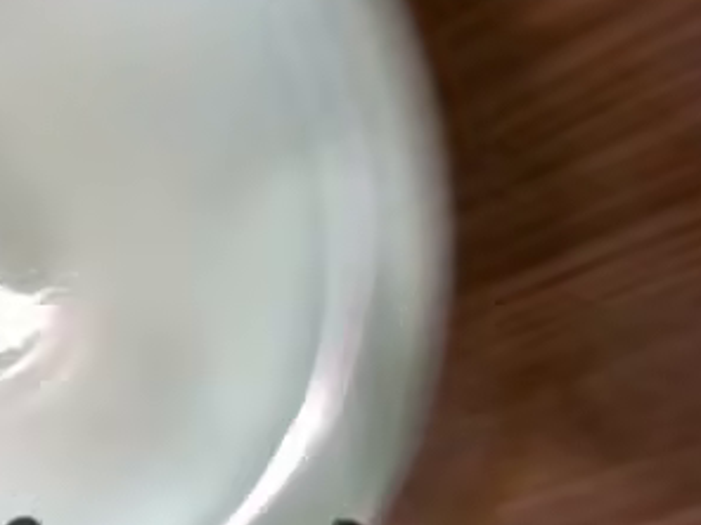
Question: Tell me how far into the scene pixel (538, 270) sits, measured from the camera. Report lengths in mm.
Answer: 126 millimeters.

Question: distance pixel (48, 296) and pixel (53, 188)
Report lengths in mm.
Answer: 21 millimeters.

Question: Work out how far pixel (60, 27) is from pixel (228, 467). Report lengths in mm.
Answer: 85 millimeters.

